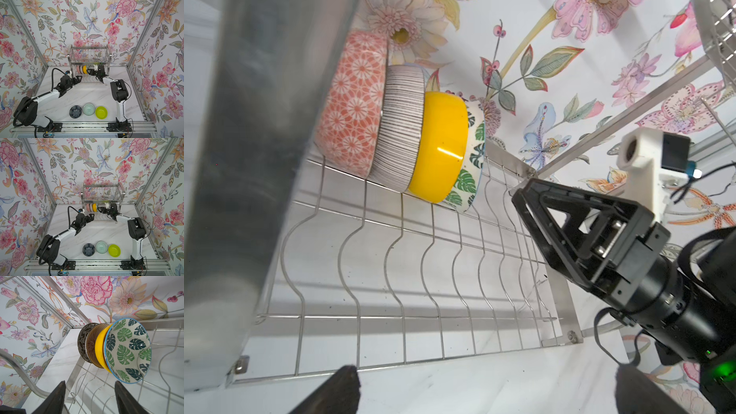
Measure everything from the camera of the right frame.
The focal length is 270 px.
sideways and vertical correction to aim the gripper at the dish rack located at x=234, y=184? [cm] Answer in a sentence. 6.4 centimeters left and 6.8 centimeters up should do it.
